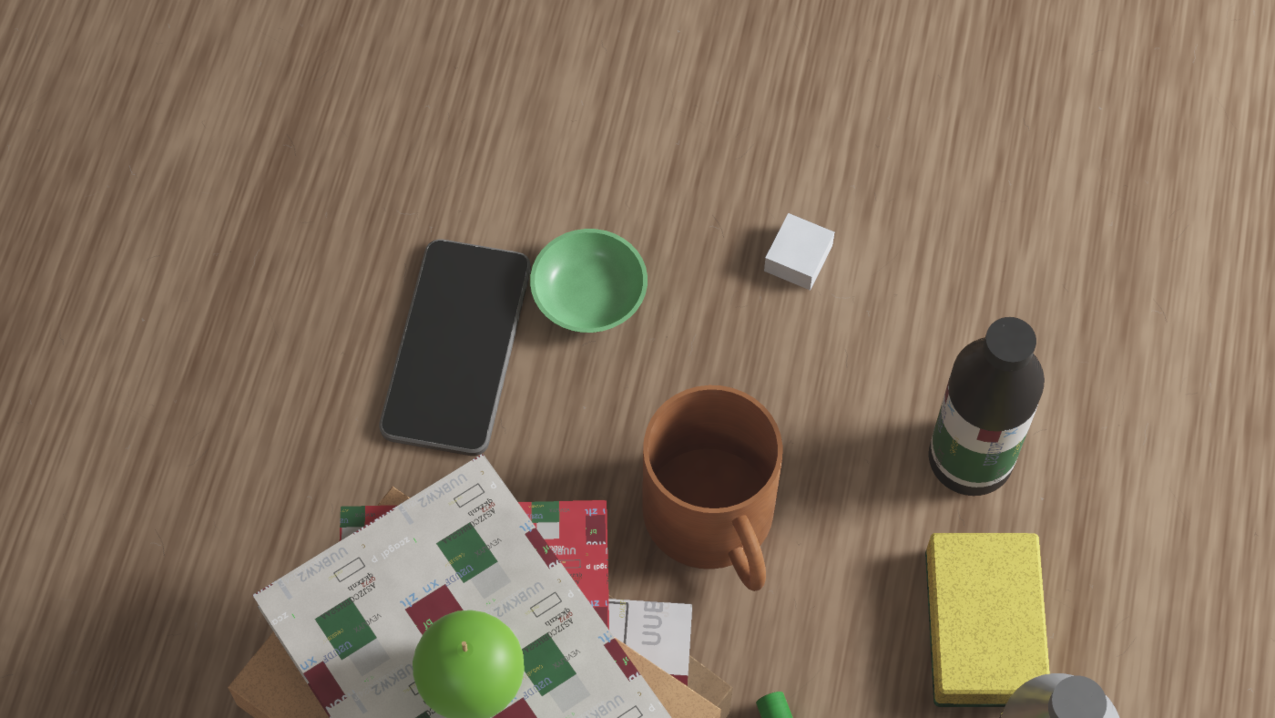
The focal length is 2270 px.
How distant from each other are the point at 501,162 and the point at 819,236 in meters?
0.232

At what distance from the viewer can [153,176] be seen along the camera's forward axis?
1.596 metres

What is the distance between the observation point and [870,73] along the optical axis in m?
1.636

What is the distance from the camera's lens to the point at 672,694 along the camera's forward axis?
1.321m

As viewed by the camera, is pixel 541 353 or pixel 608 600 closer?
pixel 608 600

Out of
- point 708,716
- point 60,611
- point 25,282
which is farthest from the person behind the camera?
point 25,282

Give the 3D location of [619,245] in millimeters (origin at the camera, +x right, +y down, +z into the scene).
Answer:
(-12, -78, 1554)

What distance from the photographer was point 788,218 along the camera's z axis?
1561 millimetres

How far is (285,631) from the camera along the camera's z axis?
51.05 inches

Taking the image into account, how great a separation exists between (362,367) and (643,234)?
0.709ft

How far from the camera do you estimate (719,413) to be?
1450mm

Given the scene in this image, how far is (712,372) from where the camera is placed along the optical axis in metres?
1.531

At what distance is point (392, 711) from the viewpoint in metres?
1.276

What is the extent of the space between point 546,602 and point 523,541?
40 millimetres

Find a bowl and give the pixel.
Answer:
(588, 280)

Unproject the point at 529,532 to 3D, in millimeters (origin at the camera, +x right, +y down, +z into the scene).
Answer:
(-63, 101, 1324)

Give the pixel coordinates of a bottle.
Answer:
(987, 409)

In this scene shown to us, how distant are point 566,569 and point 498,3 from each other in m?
0.519

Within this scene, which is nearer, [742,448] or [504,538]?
[504,538]
